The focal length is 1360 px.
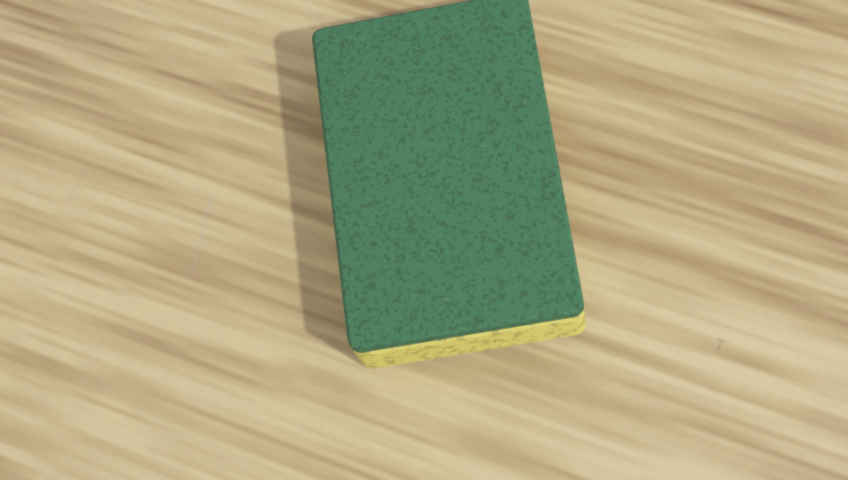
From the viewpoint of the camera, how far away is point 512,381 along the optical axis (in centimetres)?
38.4

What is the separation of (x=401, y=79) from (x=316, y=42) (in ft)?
0.10

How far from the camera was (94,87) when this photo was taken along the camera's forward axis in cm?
43.5

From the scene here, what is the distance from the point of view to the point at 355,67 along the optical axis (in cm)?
39.7

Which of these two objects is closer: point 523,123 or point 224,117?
point 523,123

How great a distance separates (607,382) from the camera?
0.38 m

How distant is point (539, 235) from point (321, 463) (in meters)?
0.09

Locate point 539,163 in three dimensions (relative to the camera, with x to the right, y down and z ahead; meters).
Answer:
(0.032, -0.021, 0.379)

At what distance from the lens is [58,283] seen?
1.357 ft

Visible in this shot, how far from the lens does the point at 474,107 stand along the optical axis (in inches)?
15.26

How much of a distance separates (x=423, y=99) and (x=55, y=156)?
0.402ft

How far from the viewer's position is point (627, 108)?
0.41 metres

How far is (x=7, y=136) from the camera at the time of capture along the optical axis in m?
0.43

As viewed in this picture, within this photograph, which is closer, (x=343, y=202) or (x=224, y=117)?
(x=343, y=202)

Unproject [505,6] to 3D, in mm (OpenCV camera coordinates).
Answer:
(24, -68, 397)

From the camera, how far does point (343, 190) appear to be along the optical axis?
384mm

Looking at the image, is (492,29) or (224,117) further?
(224,117)

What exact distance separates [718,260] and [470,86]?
0.09 metres

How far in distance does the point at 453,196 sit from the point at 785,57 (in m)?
0.11

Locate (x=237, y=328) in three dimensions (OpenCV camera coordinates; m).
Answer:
(-0.055, 0.026, 0.401)

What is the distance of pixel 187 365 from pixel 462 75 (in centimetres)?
11.6
